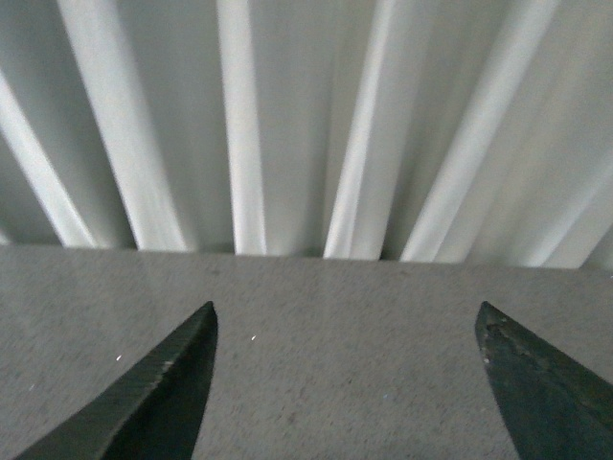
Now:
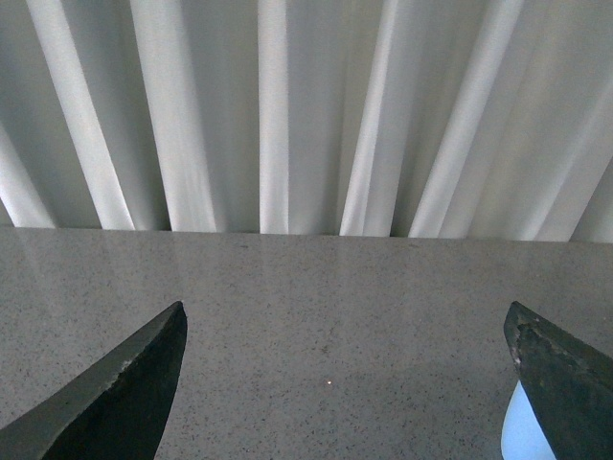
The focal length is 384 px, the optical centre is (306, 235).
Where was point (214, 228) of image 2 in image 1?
[183, 248]
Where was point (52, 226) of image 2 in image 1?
[5, 243]
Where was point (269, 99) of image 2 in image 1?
[236, 114]
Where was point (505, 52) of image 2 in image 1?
[526, 66]
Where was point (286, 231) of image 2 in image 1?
[264, 253]
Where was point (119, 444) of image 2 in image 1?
on the gripper
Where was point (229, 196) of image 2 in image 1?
[199, 213]
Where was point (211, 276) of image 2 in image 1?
[174, 312]
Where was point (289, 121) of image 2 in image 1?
[261, 139]
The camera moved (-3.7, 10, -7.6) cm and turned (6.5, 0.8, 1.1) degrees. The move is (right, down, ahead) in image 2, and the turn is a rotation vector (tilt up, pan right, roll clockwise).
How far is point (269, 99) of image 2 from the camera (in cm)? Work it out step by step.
In image 1: (236, 114)
Lens distortion: small
Without the rotation = (236, 114) rotated by (-6.5, -0.8, -1.1) degrees = (231, 162)
Shift in y = 162 − 99 = 63 px
Pixels from centre = 162 − 235 = -73 px
Depth = (focal length × move down − pixels from centre × move ahead) / shift = (384 × 10 − (-73) × (-7.6)) / 63 = (3840 − 554.8) / 63 = 3285.2 / 63 = 52.1 cm
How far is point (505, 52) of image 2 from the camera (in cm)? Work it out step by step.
In image 1: (526, 66)
Lens distortion: small
Without the rotation = (526, 66) rotated by (-6.5, -0.8, -1.1) degrees = (507, 113)
Shift in y = 113 − 52 = 61 px
Pixels from centre = 113 − 235 = -122 px
Depth = (focal length × move down − pixels from centre × move ahead) / shift = (384 × 10 − (-122) × (-7.6)) / 61 = (3840 − 927.2) / 61 = 2912.8 / 61 = 47.8 cm
